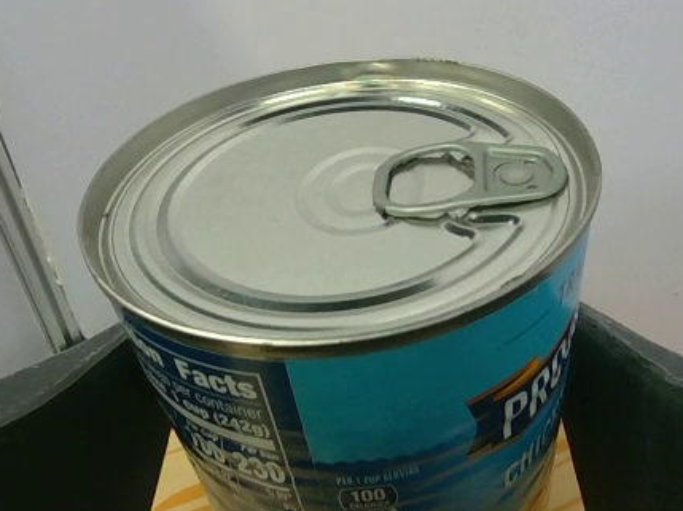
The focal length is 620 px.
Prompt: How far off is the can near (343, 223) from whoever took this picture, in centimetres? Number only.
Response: 9.3

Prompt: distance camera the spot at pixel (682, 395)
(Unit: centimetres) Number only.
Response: 8.5

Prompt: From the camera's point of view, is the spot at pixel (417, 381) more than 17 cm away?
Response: no

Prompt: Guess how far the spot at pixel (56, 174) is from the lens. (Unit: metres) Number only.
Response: 0.584

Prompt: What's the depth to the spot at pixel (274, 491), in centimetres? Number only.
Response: 9.4

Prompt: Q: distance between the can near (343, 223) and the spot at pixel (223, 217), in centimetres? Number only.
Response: 1.9

